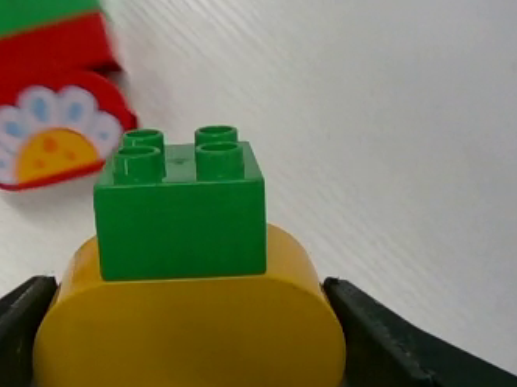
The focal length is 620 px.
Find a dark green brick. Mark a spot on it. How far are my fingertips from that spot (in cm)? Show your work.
Where the fingertips would meet: at (187, 291), depth ≈ 14.9 cm
Dark green brick: at (181, 209), depth ≈ 10.3 cm
Forward = object depth - fingertip depth = 10.3 - 14.9 = -4.6 cm
Right of the fingertips ≈ -0.1 cm
Down from the fingertips ≈ -2.0 cm
Distance = sqrt(forward^2 + right^2 + down^2) = sqrt((-4.6)^2 + (-0.1)^2 + (-2.0)^2) = 5.0 cm
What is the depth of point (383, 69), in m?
0.253
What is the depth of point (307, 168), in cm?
25.7
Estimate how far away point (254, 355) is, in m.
0.112
